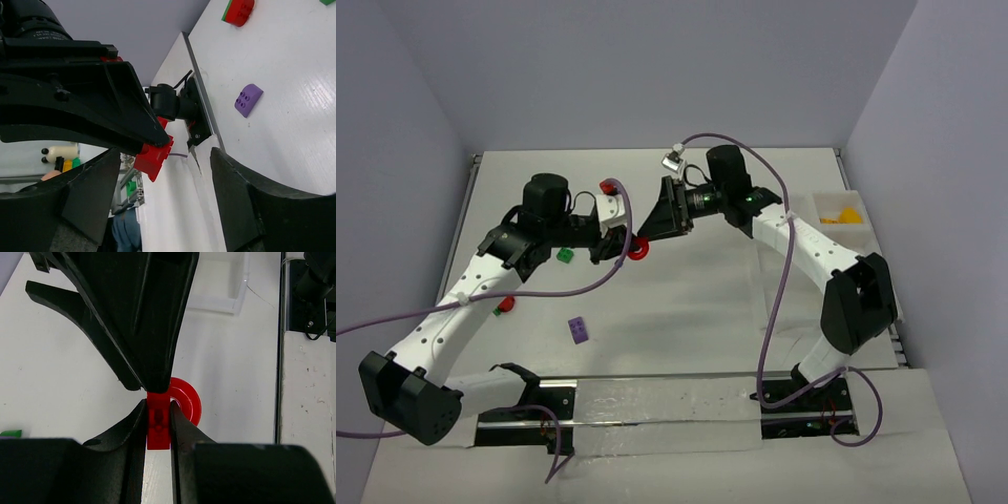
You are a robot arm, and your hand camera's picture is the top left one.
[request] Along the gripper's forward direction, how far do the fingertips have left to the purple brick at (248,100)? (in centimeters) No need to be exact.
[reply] 21 centimeters.
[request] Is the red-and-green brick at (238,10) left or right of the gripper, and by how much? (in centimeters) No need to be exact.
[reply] Probably 14 centimeters right.
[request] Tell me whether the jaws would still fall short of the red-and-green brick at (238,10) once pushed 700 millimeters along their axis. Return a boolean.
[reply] false
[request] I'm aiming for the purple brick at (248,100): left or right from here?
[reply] Looks like right.
